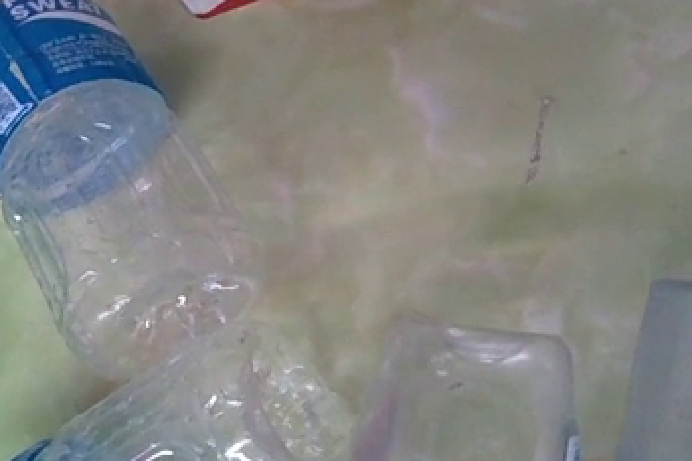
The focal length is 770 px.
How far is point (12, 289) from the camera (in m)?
0.295
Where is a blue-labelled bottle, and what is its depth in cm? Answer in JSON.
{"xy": [139, 254], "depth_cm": 21.3}
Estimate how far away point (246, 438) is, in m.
0.189
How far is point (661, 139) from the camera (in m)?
0.217
